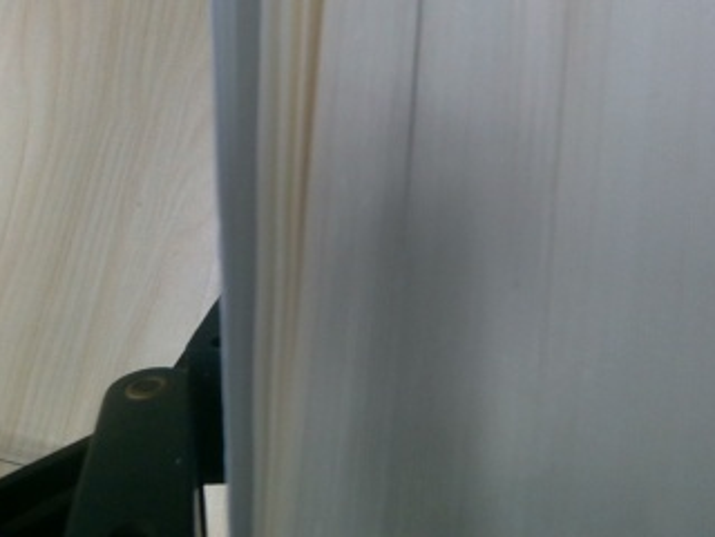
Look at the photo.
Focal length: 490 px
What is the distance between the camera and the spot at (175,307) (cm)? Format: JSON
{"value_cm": 27.3}

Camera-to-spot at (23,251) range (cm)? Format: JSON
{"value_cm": 27.3}

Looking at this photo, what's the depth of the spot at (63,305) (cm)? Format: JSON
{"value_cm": 27.1}

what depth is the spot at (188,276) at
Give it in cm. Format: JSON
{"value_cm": 27.4}

